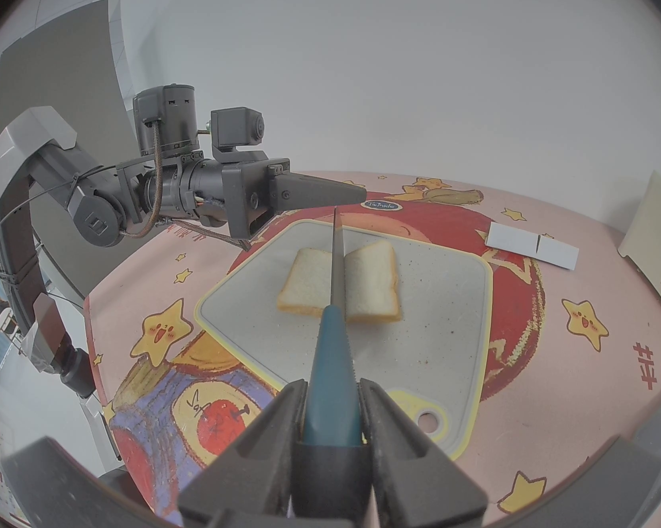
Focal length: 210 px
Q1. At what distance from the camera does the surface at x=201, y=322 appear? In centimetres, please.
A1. 18.2

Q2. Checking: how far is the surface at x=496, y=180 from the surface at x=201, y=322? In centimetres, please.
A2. 53.2

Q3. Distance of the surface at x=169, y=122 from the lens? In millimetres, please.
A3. 119

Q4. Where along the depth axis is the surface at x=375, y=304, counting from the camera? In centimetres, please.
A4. 15.5

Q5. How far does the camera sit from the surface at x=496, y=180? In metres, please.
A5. 0.328

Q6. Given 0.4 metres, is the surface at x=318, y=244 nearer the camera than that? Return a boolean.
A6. True

